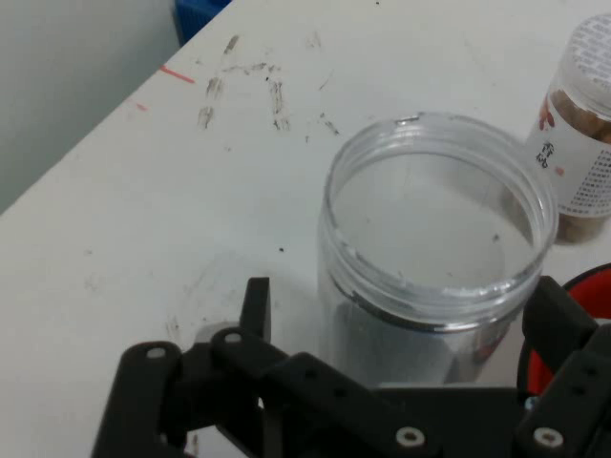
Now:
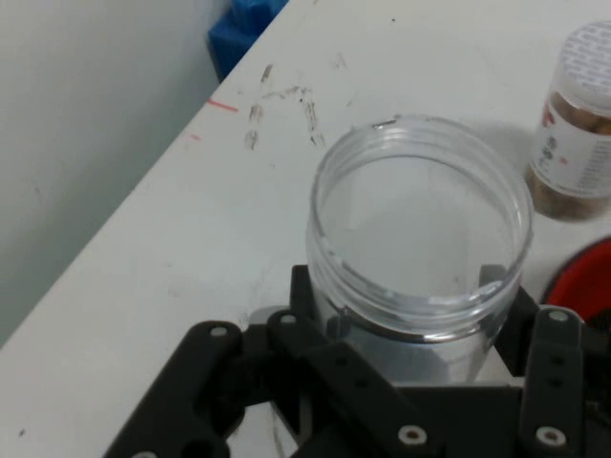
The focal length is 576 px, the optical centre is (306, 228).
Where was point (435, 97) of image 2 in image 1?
[417, 90]
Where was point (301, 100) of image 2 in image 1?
[267, 78]
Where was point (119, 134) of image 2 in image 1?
[61, 98]
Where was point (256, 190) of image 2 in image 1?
[205, 174]
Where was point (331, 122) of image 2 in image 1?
[299, 106]
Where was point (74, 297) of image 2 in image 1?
out of view
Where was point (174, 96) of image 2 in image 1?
[129, 65]
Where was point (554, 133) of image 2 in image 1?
[552, 137]
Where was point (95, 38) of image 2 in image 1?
out of view
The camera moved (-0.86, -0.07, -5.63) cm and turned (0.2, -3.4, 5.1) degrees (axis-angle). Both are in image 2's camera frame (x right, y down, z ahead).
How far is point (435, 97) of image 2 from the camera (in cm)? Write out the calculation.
Same point in image 1: (417, 90)
Lens distortion: small
With the camera's turn undone = (417, 90) rotated by (-0.2, 3.4, -5.1) degrees = (440, 79)
Parallax in y = 79 - 97 = -18 px
Pixels from centre = 79 - 228 = -149 px
Depth = (focal length * move down - pixels from centre * move ahead) / parallax = (576 * (-0.07) - (-149) * (-5.63)) / (-18) = (-40.32 - 838.87) / (-18) = -879.19 / (-18) = 48.8 cm
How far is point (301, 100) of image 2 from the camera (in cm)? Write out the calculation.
Same point in image 1: (267, 78)
Lens distortion: small
With the camera's turn undone = (267, 78) rotated by (-0.2, 3.4, -5.1) degrees = (288, 83)
Parallax in y = 83 - 100 = -17 px
Pixels from centre = 83 - 228 = -145 px
Depth = (focal length * move down - pixels from centre * move ahead) / parallax = (576 * (-0.07) - (-145) * (-5.63)) / (-17) = (-40.32 - 816.35) / (-17) = -856.67 / (-17) = 50.4 cm
